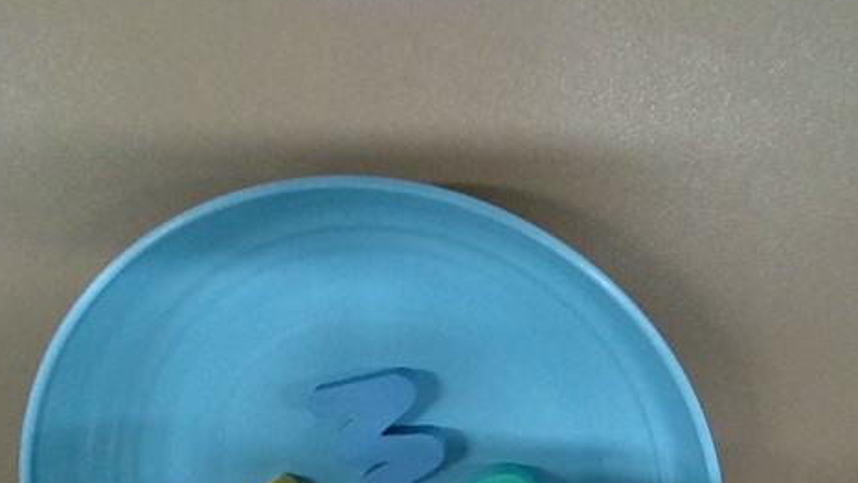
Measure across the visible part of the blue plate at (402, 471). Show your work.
Real size ~ 19.1 cm
Edge pixels: (22, 471), (717, 471)
Size in pixels = 717 - 22 = 695 px
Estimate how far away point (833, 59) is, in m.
0.186
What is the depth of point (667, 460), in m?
0.200
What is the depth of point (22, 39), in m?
0.196
